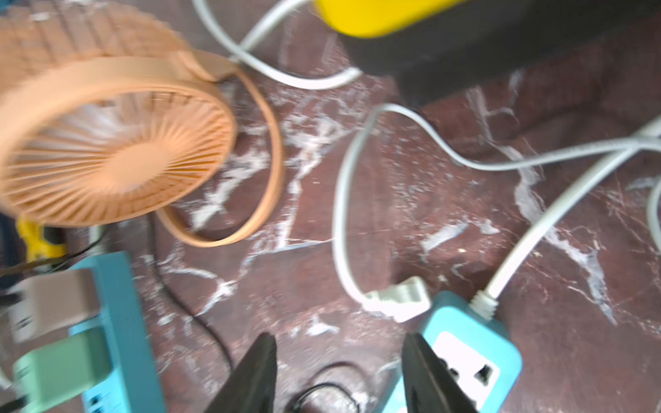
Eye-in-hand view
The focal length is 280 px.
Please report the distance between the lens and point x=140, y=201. 0.216m
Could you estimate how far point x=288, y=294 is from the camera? 0.235m
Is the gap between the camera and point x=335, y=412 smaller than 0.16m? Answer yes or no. no
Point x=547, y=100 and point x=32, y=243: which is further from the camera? point x=32, y=243
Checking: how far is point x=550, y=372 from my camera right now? 0.174m
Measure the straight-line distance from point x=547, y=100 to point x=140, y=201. 0.290m
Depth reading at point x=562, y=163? 0.171m
